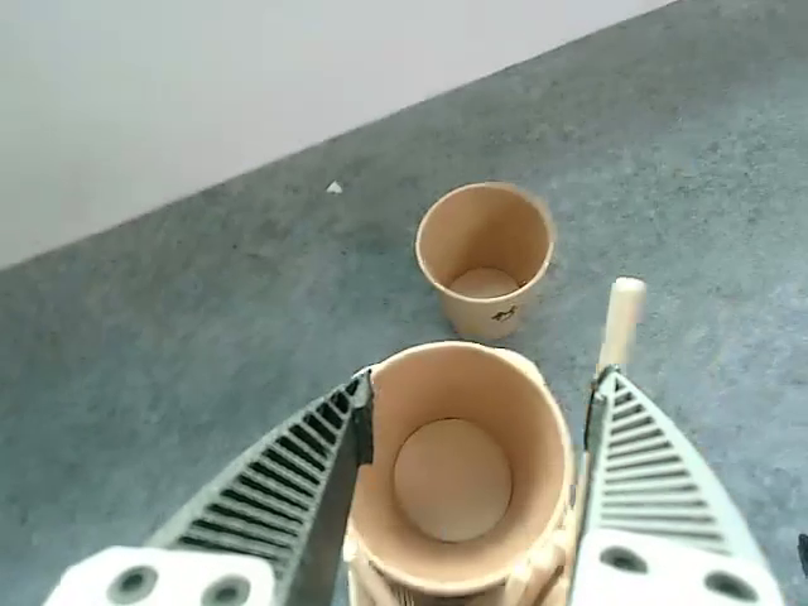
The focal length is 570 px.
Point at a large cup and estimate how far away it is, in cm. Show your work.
Location: (486, 236)
Opposite edges: (448, 316), (513, 186)
Span in pixels = √((513 − 448)² + (316 − 186)²) = 145 px
Actual span ≈ 8.8 cm
Distance from the camera = focal length × actual span / span in pixels = 570 × 8.8 / 145 = 34.6 cm
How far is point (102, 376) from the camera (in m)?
0.419
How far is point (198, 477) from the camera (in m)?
0.374
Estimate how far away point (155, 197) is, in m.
0.476
